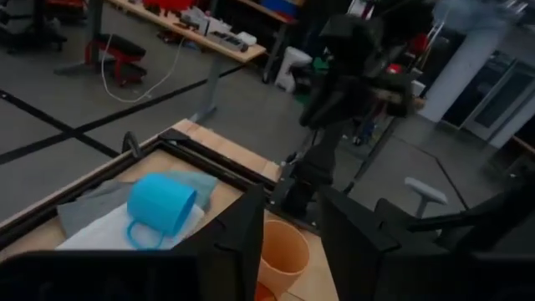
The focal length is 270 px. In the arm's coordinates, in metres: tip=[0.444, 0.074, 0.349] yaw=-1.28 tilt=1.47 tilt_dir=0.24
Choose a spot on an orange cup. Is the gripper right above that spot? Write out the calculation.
Orange cup: pixel (285, 257)
Where the gripper would land: below the image
Gap right in the image ~ 0.101 m
Gap up in the image ~ 0.183 m
Image right, in the arm's axes = (cos(yaw), sin(yaw)) = (cos(-1.28), sin(-1.28)) = (0.287, -0.958)
Image up, in the arm's axes = (-sin(yaw), cos(yaw)) = (0.958, 0.287)
Move = gap right * image right + gap up * image up = 0.101 * (0.287, -0.958) + 0.183 * (0.958, 0.287) = (0.204, -0.044) m
New position = tip + move = (0.444, 0.074) + (0.204, -0.044) = (0.648, 0.030) m
Distance to move = sqrt(0.204**2 + (-0.044)**2) = 0.209 m
Lined up (within 0.02 m)? 0.209 >= 0.02, so no
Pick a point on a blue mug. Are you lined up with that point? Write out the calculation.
Blue mug: pixel (160, 201)
Where the gripper would land: below the image
Gap right in the image ~ -0.095 m
Gap up in the image ~ 0.261 m
Image right, in the arm's axes = (cos(yaw), sin(yaw)) = (cos(-1.28), sin(-1.28)) = (0.287, -0.958)
Image up, in the arm's axes = (-sin(yaw), cos(yaw)) = (0.958, 0.287)
Move = gap right * image right + gap up * image up = -0.095 * (0.287, -0.958) + 0.261 * (0.958, 0.287) = (0.223, 0.166) m
New position = tip + move = (0.444, 0.074) + (0.223, 0.166) = (0.667, 0.240) m
Distance to move = sqrt(0.223**2 + 0.166**2) = 0.278 m
Lined up (within 0.02 m)? 0.278 >= 0.02, so no
